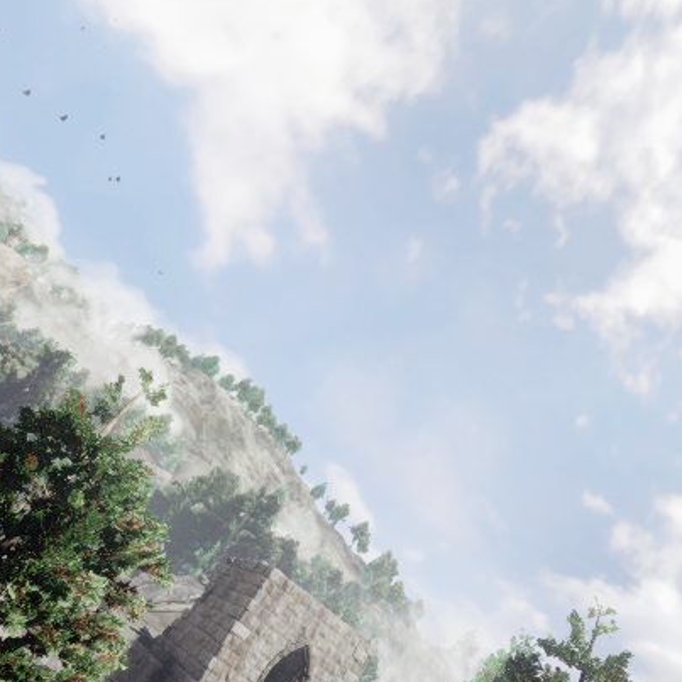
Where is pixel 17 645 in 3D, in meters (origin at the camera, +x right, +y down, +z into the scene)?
(-5.08, 4.95, 9.62)

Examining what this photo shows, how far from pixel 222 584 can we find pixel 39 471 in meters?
16.0

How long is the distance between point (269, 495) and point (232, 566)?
34700 millimetres

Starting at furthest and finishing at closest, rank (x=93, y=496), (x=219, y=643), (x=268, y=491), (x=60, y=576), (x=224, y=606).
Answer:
(x=268, y=491)
(x=224, y=606)
(x=219, y=643)
(x=93, y=496)
(x=60, y=576)

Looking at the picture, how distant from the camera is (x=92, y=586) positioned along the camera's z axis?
8118 millimetres

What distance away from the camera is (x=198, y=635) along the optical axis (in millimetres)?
21467

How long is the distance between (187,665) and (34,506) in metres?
14.8

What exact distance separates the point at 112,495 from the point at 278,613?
14.7m

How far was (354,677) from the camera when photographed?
71.5 ft

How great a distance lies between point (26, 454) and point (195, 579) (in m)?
28.2

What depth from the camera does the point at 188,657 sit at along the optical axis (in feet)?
68.2

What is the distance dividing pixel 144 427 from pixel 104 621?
3247mm

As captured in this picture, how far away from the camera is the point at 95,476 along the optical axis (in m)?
8.95

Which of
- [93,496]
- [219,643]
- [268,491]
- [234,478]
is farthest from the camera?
[234,478]

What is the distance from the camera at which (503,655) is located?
3160 centimetres

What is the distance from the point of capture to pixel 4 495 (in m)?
9.45

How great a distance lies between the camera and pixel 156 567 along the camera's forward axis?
30.6ft

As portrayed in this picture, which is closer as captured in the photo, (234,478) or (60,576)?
(60,576)

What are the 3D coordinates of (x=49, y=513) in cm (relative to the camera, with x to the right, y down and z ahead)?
(-388, 239, 811)

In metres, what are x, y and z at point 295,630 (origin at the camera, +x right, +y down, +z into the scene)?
(-1.52, 11.08, 21.08)

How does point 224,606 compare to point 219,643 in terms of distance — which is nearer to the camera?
point 219,643

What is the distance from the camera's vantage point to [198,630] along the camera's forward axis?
2176 centimetres
